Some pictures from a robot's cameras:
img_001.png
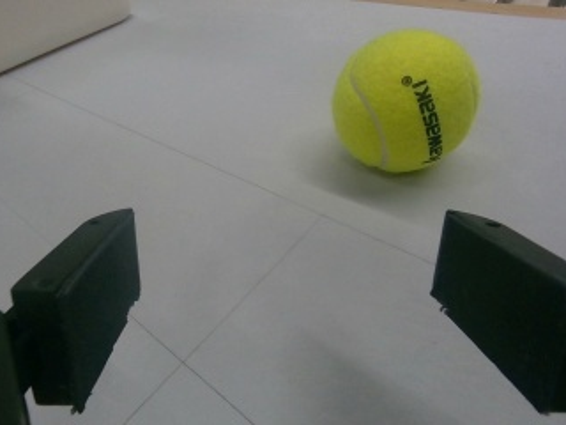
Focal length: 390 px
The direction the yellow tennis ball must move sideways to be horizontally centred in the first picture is left.
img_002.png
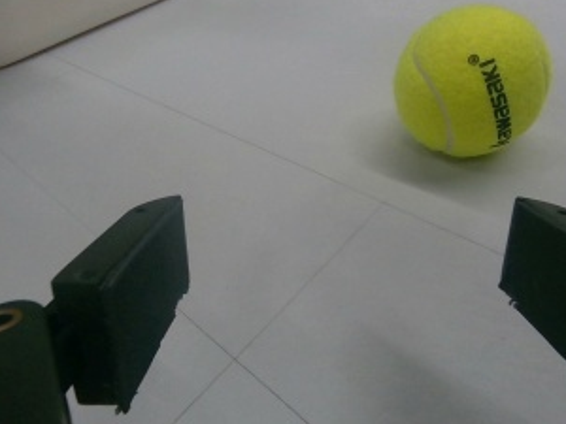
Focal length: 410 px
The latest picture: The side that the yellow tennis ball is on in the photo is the right.
